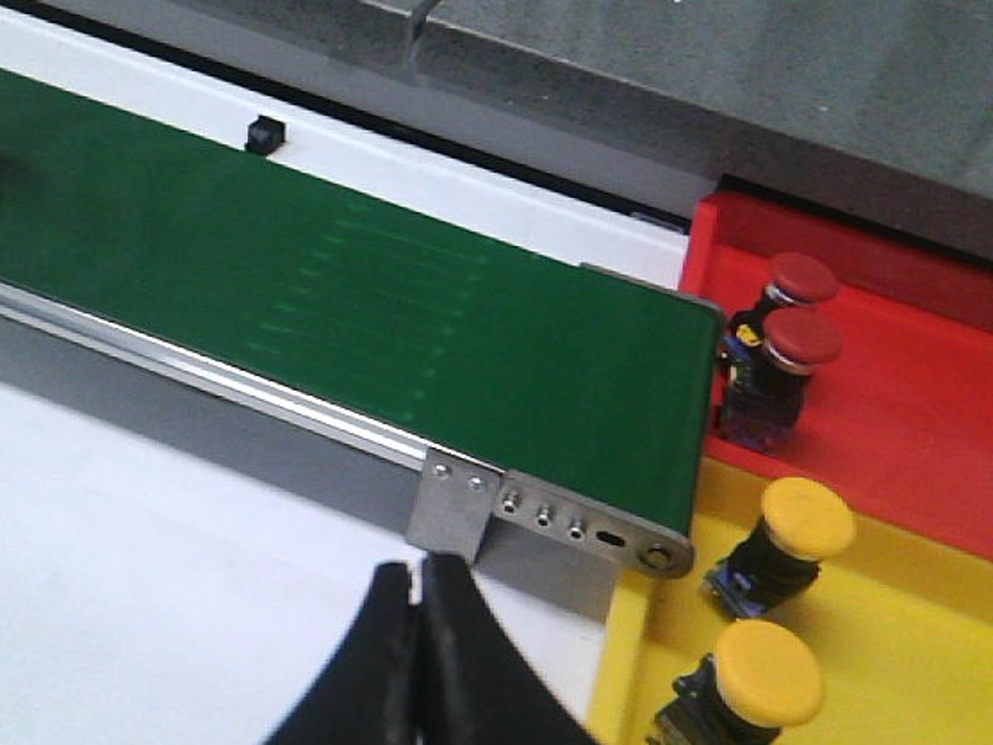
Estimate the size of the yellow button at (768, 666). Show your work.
Real size: about 3.5 cm
Edge pixels: (768, 622), (768, 726)
Apparent size = 726 - 622 = 104 px
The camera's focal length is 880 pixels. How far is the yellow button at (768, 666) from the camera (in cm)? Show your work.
Distance from the camera = focal length * real size / apparent size = 880 * 3.5 / 104 = 29.6 cm
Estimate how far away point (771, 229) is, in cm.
59.3
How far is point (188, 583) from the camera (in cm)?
37.8
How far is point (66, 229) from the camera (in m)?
0.419
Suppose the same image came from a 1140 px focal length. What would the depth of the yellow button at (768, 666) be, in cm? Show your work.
Distance from the camera = focal length * real size / apparent size = 1140 * 3.5 / 104 = 38.4 cm
